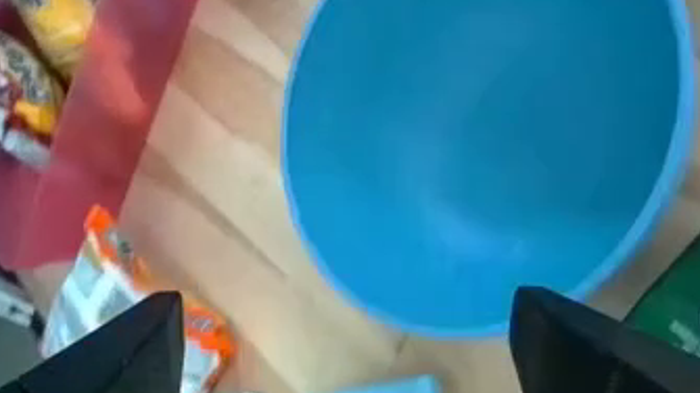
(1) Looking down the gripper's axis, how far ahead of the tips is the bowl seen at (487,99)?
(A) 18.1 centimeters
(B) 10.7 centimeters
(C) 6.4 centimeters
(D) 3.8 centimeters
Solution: (A)
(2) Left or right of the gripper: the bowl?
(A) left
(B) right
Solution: (B)
